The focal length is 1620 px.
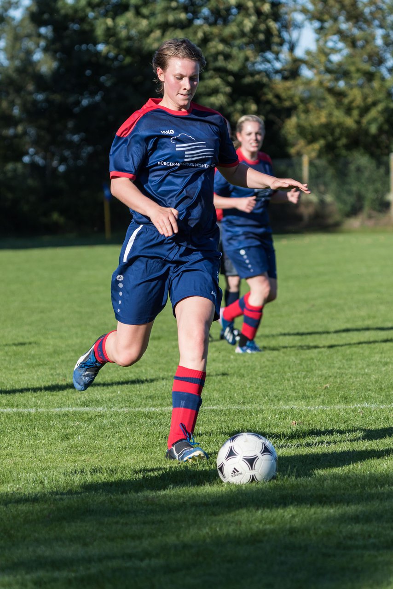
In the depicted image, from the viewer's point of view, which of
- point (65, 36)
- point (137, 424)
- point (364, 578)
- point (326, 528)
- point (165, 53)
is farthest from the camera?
point (65, 36)

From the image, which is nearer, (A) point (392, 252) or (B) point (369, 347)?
(B) point (369, 347)

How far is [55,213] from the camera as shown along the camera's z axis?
76.2 meters

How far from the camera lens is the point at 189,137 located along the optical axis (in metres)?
8.94

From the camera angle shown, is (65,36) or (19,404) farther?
(65,36)

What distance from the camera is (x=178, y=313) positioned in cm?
898

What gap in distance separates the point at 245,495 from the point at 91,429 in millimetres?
3122

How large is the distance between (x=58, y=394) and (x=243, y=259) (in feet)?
14.8

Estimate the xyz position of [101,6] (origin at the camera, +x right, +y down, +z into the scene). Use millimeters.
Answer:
(-4578, -13823, 77625)

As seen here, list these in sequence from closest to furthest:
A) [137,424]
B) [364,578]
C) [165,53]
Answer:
[364,578], [165,53], [137,424]

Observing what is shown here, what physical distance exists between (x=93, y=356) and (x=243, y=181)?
1.56 metres

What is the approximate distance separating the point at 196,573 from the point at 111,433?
15.1ft

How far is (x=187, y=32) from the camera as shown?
241 ft

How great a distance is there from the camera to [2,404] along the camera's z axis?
12.0 m

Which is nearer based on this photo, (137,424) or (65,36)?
(137,424)

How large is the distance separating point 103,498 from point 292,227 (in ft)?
208

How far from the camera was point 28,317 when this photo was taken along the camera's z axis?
22.7m

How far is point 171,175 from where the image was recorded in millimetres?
8977

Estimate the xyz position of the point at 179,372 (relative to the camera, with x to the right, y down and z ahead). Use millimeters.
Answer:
(-95, 428, 8875)

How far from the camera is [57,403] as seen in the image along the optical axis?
1202 centimetres

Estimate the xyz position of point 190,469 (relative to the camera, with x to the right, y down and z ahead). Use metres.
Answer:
(-0.03, 0.89, 8.23)

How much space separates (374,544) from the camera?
19.5 feet

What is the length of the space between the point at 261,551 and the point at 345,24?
73.0 metres
